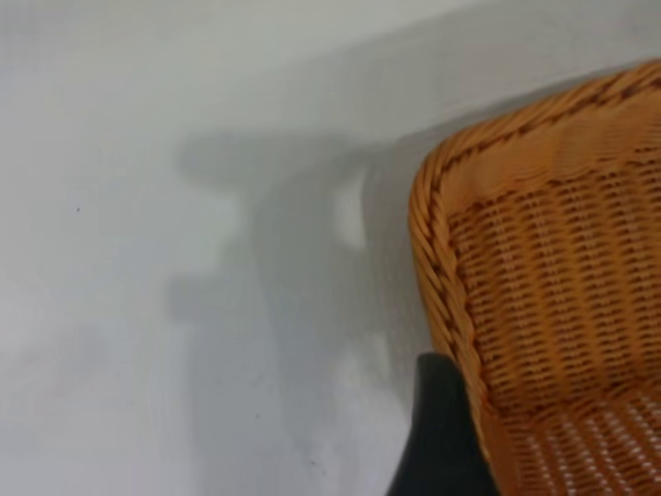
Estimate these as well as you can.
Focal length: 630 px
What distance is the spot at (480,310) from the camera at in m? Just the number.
0.362
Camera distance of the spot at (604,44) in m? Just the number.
0.372
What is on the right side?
a woven basket
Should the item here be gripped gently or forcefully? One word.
Gently
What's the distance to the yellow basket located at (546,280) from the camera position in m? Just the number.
0.364
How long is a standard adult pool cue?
about 1.5 meters
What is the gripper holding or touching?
The dark fingertip is at the rim of the woven basket, but it isn't clear whether it is touching it.
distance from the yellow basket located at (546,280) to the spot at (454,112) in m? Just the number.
0.110
